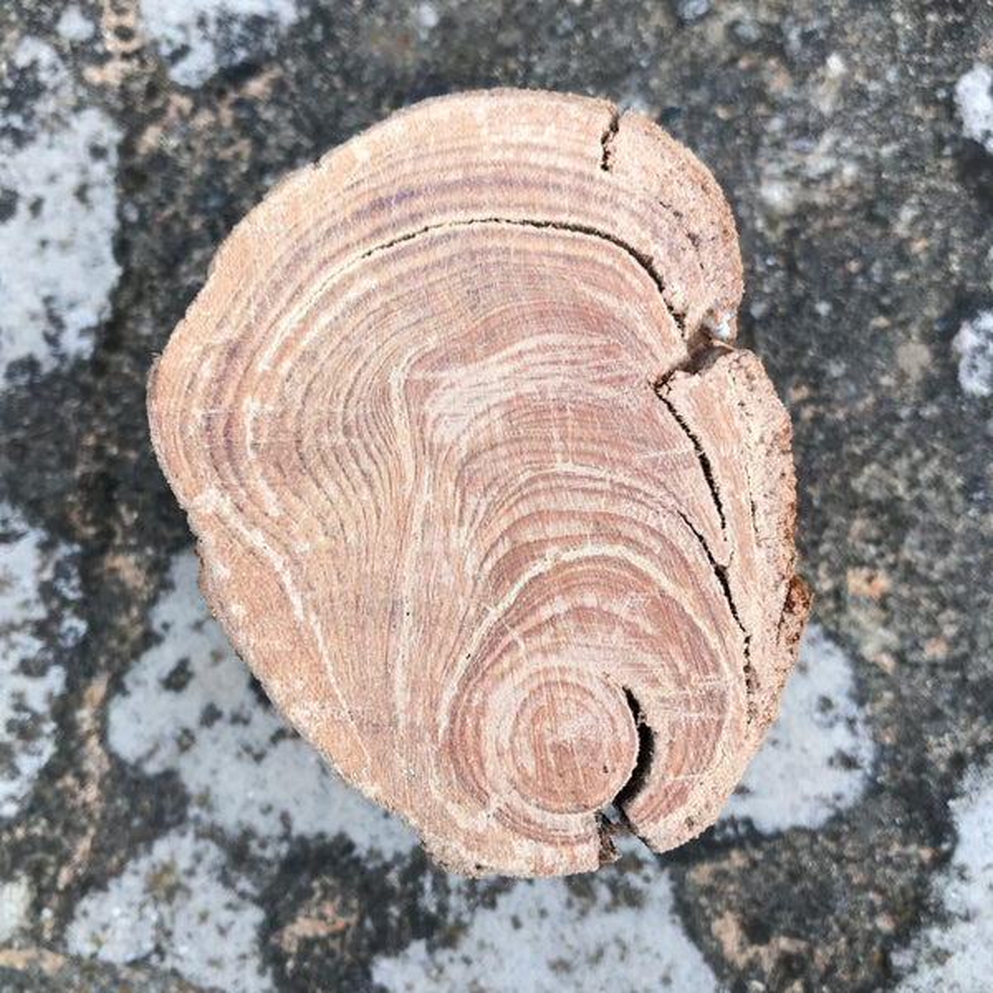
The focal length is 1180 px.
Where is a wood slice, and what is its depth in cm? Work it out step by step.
Position in the image: (494, 475)
Opposite edges: (407, 111), (593, 866)
Apparent span = sqrt((593 - 407)^2 + (866 - 111)^2) = 778 px
Actual span ≈ 9.0 cm
Depth = focal length * actual span / apparent span = 1180 * 9.0 / 778 = 13.7 cm
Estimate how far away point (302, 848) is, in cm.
18.7
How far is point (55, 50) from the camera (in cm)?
17.6
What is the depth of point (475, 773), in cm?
14.0
